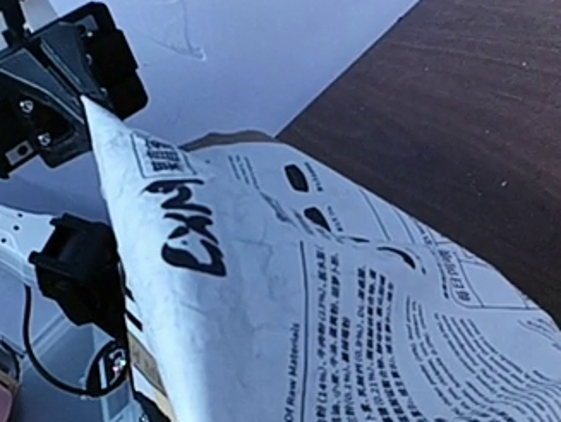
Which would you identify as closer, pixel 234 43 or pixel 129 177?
pixel 129 177

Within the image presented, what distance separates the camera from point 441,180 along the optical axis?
48.2cm

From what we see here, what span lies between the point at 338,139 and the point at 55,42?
41.0cm

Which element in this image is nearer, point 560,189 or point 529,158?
point 560,189

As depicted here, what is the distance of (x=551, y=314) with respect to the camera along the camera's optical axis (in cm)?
32.9

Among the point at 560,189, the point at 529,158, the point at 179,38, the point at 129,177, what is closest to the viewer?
the point at 129,177

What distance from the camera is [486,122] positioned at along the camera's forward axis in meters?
0.494

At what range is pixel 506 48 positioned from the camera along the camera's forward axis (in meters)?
0.544

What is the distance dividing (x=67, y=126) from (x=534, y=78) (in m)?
0.406

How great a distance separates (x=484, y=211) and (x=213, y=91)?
43.9cm

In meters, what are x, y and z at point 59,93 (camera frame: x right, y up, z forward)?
(-0.101, 0.055, 0.250)

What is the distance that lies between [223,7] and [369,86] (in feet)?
0.714

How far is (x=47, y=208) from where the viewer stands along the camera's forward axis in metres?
0.702

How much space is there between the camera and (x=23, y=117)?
284 mm

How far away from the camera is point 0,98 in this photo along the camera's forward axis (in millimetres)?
275

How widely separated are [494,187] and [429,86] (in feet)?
0.633

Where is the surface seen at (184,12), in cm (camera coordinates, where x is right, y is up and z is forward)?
(-11.9, 25.4, 71.0)

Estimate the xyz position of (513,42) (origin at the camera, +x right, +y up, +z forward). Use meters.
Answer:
(0.239, 0.170, 0.545)

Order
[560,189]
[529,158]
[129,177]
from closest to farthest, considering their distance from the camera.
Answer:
[129,177], [560,189], [529,158]

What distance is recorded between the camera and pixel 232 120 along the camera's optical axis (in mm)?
777

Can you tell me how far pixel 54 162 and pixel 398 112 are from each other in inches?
15.76

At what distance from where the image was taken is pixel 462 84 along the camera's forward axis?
0.555m

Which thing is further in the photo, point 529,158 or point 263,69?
point 263,69
